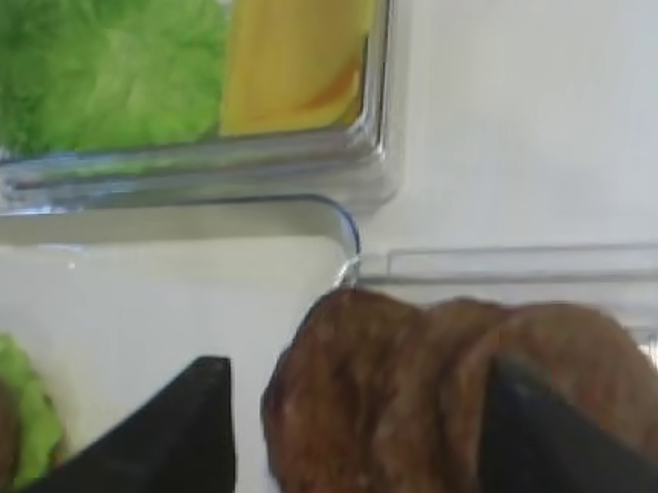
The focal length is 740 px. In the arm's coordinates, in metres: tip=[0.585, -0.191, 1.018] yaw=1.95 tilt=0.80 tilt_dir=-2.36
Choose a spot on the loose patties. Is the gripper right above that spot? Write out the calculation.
Loose patties: at (464, 420)
Spot straight below the gripper: (535, 478)
Offset right in the image ~ -0.013 m
Offset up in the image ~ 0.015 m
Image right, in the arm's axes = (cos(yaw), sin(yaw)) = (cos(1.95), sin(1.95)) = (-0.370, 0.929)
Image up, in the arm's axes = (-sin(yaw), cos(yaw)) = (-0.929, -0.370)
Move = offset right * image right + offset up * image up = -0.013 * (-0.370, 0.929) + 0.015 * (-0.929, -0.370) = (-0.009, -0.018) m
New position = tip + move = (0.585, -0.191) + (-0.009, -0.018) = (0.576, -0.209) m
Length of the move = sqrt((-0.009)**2 + (-0.018)**2) = 0.02012 m
Lined up (within 0.02 m)? 0.02012 >= 0.02, so no
